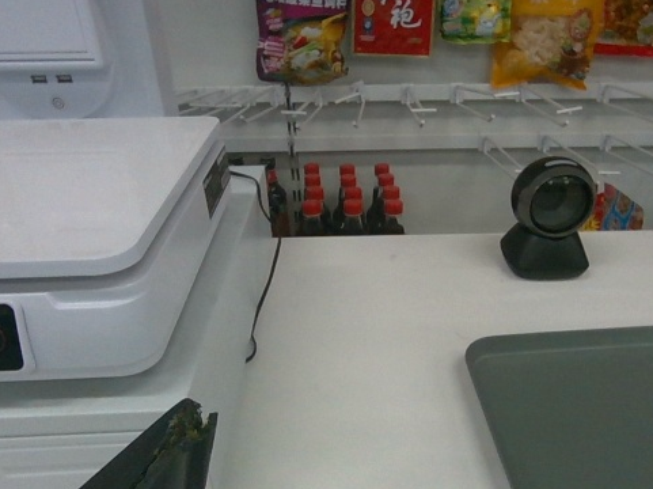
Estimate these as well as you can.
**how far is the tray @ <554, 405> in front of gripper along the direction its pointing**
about 0.262 m

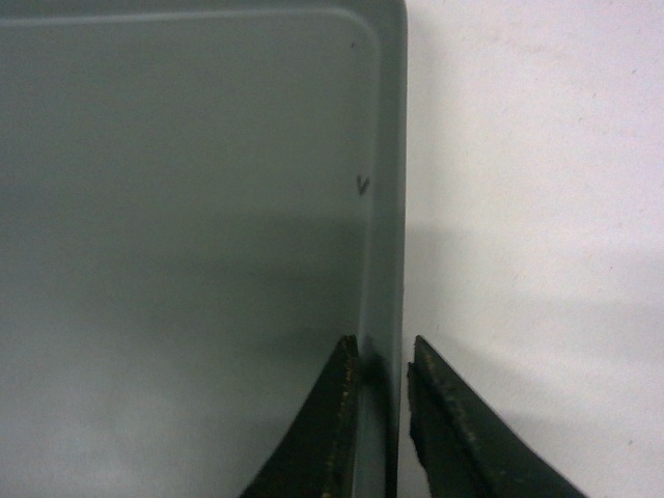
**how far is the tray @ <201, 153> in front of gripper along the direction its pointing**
about 0.056 m

